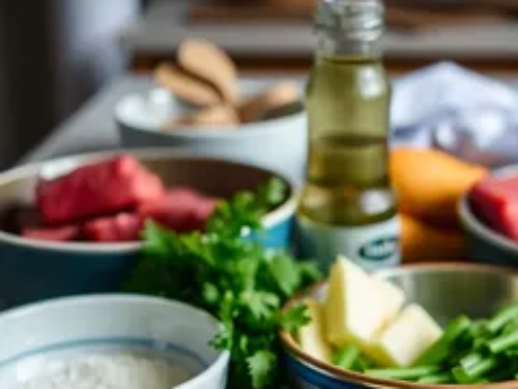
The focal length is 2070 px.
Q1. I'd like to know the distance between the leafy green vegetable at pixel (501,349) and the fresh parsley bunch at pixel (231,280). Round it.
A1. 15 centimeters

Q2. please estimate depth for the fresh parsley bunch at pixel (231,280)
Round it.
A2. 111 centimeters

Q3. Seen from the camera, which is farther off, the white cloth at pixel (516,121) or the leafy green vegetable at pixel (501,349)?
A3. The white cloth

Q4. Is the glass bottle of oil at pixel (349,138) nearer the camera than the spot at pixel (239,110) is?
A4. Yes

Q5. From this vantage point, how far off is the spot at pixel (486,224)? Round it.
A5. 124 centimeters

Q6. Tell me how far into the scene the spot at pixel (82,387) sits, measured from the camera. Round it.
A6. 105 centimeters

